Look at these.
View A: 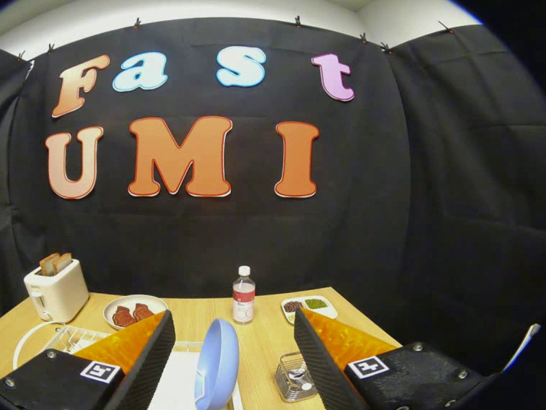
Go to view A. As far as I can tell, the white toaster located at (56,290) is 360 millimetres from the camera.
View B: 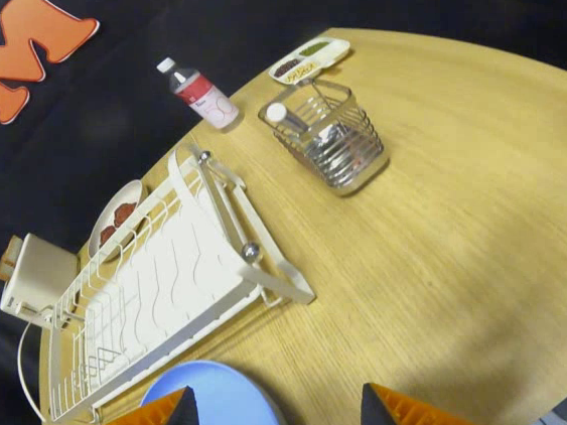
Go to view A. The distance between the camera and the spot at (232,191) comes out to 751 millimetres.
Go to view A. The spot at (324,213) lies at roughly 832 millimetres from the camera.
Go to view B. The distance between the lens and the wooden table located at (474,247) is 203 millimetres.
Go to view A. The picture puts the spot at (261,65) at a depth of 736 millimetres.
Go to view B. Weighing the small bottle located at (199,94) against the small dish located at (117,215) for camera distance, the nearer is the small bottle.
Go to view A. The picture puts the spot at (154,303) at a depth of 574 millimetres.
